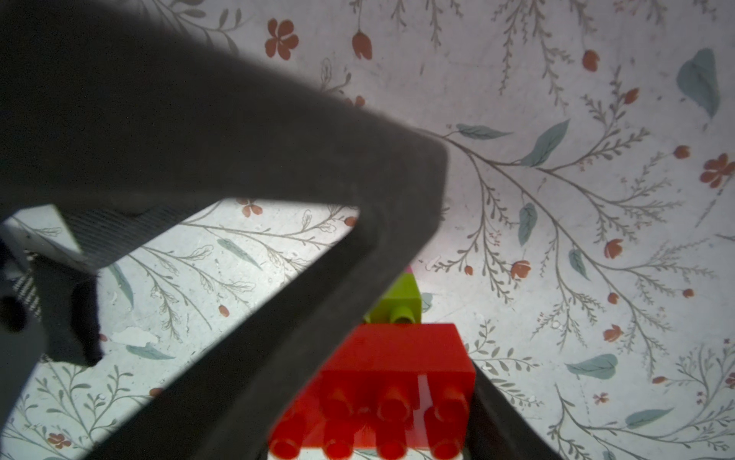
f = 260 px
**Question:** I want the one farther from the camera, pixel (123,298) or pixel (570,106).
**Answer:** Pixel (123,298)

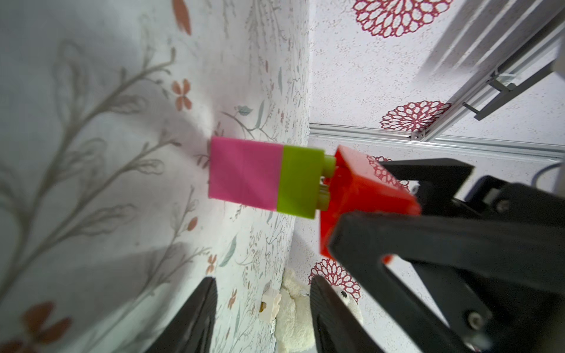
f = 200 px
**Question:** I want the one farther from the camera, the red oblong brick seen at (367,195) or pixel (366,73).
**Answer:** Pixel (366,73)

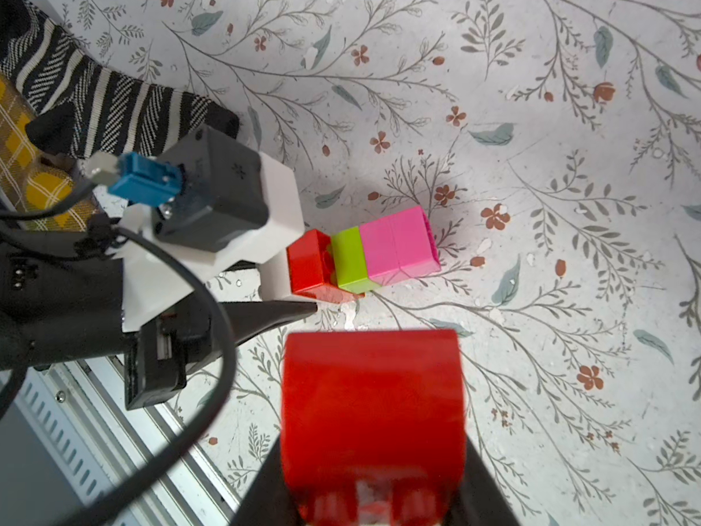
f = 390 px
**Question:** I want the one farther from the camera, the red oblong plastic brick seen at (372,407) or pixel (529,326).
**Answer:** Pixel (529,326)

